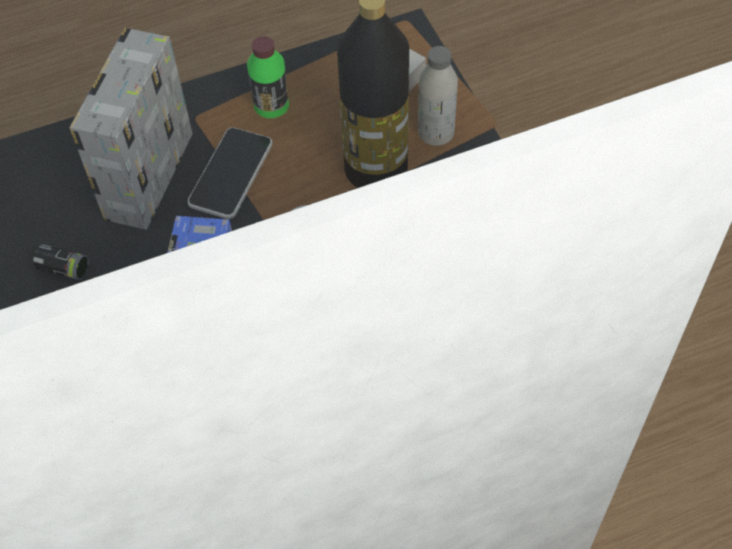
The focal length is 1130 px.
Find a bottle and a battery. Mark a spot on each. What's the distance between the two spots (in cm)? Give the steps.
Bottle: pixel (437, 98), depth ≈ 150.4 cm
Battery: pixel (60, 261), depth ≈ 146.1 cm
Difference in the image plane ≈ 53.4 cm
Depth difference = 150.4 − 146.1 = 4.3 cm
Total distance = √(difference in the image plane² + depth difference²) = √(53.4² + 4.3²) = 53.6 cm
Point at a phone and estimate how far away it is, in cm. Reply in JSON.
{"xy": [229, 173], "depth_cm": 155.8}
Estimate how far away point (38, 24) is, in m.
2.957
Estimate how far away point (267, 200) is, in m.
1.542
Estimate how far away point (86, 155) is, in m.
1.412
